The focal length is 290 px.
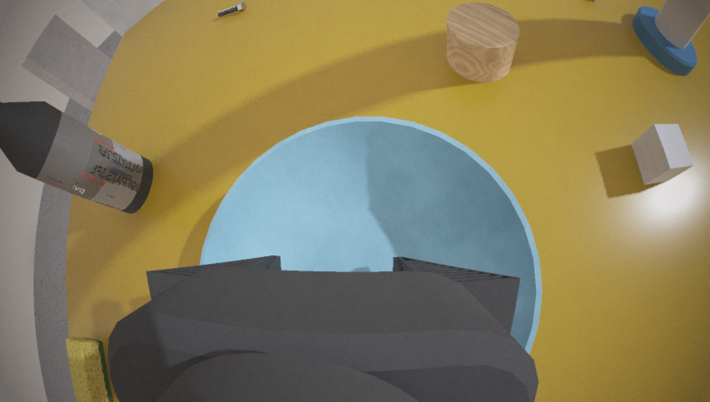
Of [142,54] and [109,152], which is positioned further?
[142,54]

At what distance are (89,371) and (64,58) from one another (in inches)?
100.85

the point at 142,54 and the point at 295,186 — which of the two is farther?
the point at 142,54

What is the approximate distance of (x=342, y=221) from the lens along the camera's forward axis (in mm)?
182

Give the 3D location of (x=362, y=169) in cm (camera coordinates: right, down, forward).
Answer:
(0.4, -1.9, 17.0)

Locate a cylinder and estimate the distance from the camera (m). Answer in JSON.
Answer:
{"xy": [481, 41], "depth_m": 0.158}

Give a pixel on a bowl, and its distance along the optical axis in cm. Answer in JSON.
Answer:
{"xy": [378, 208], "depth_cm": 17.7}

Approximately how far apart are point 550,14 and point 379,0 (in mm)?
173

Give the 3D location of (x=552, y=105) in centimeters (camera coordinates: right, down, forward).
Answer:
(14.6, -7.1, 17.1)

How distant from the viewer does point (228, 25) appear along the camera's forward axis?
29.6 cm

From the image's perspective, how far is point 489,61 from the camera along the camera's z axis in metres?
0.17

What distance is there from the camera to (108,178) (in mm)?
197

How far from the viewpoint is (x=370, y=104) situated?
8.15 inches

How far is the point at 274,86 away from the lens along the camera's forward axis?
238 mm

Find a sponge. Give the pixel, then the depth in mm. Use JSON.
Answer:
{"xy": [88, 370], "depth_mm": 181}

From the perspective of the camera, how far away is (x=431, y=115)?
0.19 metres

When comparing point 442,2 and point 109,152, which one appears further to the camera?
point 442,2

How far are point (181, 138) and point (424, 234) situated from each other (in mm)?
250

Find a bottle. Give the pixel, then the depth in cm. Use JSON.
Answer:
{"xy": [73, 156], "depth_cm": 15.8}

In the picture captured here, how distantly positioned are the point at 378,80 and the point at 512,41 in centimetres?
10.6

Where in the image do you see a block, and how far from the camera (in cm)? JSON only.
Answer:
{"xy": [661, 153], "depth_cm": 11.2}

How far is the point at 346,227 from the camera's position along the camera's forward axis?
181 mm

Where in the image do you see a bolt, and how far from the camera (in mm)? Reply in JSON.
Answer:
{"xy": [239, 7], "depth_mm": 291}
